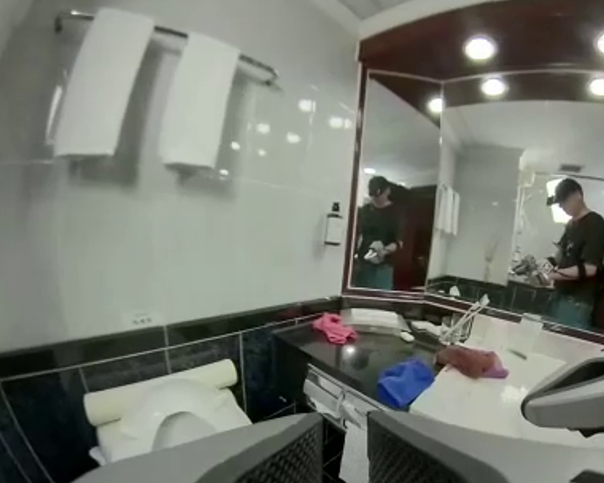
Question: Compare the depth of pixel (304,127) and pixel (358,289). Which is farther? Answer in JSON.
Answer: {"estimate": "pixel (358,289)"}

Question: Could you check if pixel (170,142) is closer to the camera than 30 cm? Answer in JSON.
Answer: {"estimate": false}

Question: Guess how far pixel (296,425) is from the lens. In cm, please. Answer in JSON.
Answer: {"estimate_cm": 8.2}

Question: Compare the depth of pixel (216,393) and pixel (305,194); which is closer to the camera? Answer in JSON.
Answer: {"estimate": "pixel (216,393)"}

